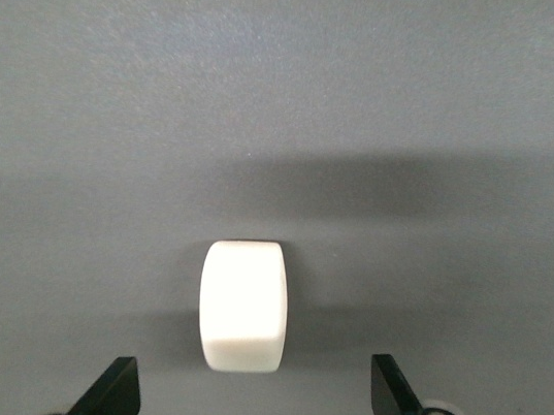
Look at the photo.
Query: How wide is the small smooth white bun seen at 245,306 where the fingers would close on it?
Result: ~0.038 m.
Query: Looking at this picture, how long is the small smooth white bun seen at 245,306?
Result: ~0.059 m.
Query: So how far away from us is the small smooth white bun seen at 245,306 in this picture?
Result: ~0.168 m.
